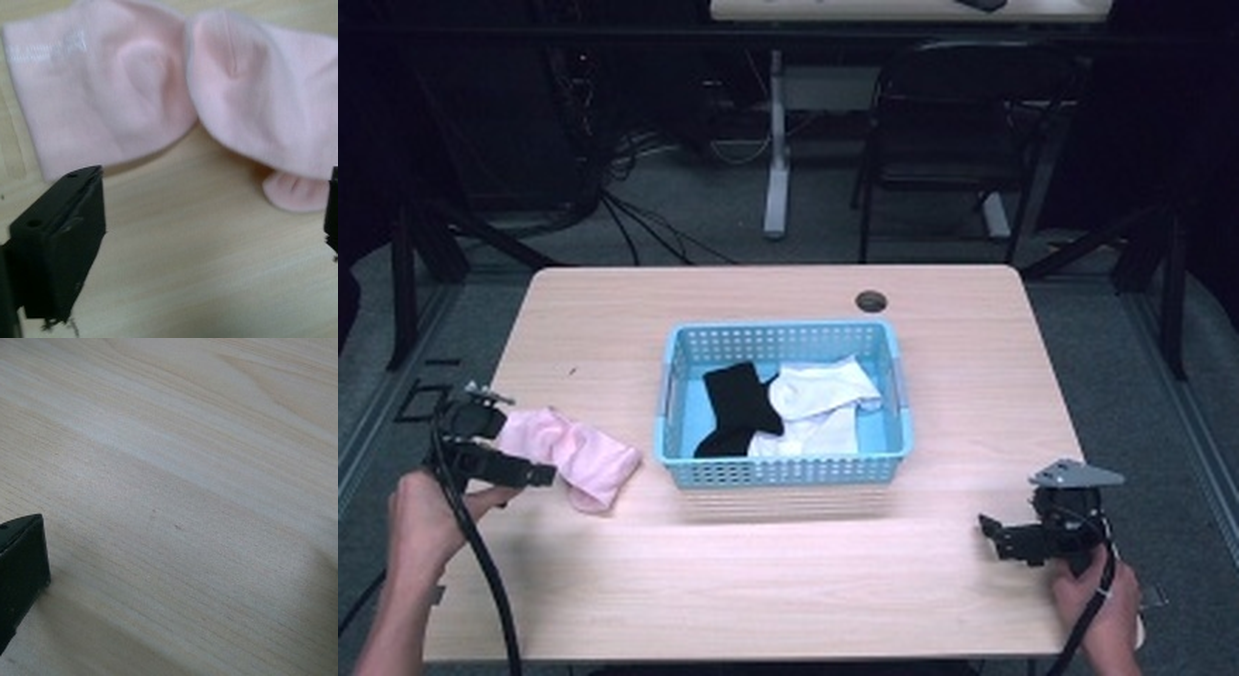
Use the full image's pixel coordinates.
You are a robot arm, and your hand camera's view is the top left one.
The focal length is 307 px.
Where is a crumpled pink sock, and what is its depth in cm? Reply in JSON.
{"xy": [194, 90], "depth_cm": 15.4}
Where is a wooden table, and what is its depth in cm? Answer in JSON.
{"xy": [194, 268], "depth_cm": 16.3}
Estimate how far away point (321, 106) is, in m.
0.158
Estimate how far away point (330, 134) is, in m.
0.157
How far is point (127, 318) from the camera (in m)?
0.158
